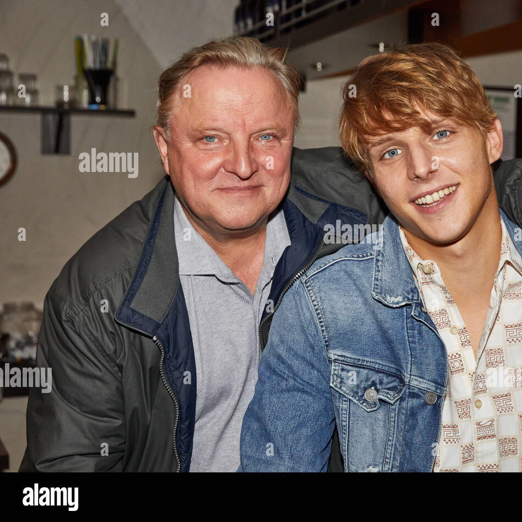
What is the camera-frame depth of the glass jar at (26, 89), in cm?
279.7
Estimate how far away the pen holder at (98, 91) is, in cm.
284.4
